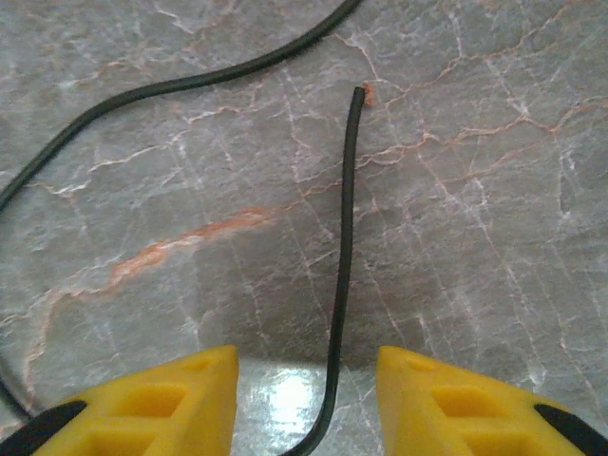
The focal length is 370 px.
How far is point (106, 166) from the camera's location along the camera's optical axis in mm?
111

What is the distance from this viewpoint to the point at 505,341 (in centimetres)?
10.5

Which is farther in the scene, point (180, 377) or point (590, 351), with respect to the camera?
point (590, 351)

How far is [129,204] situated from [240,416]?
7.3cm

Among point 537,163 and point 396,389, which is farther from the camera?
point 537,163

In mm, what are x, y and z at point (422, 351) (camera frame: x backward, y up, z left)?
(-107, -37, -33)

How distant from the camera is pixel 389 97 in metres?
0.102

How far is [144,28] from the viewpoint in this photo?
107 millimetres

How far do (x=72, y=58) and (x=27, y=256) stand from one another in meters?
0.063

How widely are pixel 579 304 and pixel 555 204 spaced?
0.029m

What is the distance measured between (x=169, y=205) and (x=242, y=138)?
3.0cm

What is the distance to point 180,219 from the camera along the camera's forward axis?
110 millimetres

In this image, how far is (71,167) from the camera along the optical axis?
0.112 metres

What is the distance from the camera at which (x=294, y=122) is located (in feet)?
0.344

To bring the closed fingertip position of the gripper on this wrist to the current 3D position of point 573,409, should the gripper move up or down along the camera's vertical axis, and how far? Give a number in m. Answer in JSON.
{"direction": "down", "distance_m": 0.017}

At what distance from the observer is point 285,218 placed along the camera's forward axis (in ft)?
0.353

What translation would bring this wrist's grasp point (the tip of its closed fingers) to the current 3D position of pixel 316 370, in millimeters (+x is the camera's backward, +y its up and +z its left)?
(-17, -8, -2)

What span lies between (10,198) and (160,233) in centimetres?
4.9

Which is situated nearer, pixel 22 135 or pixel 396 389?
pixel 396 389

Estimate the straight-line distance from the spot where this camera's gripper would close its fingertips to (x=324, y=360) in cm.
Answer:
1.8

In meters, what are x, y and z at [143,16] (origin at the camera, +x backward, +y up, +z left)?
(-0.106, 0.060, 0.047)

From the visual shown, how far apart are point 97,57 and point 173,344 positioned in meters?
0.089

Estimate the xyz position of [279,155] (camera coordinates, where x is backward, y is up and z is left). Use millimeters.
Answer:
(-106, 20, 8)

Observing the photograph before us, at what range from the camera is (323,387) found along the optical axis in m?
0.111

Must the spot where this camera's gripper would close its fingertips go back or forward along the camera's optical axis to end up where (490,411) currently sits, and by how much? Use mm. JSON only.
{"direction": "back", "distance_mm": 27}
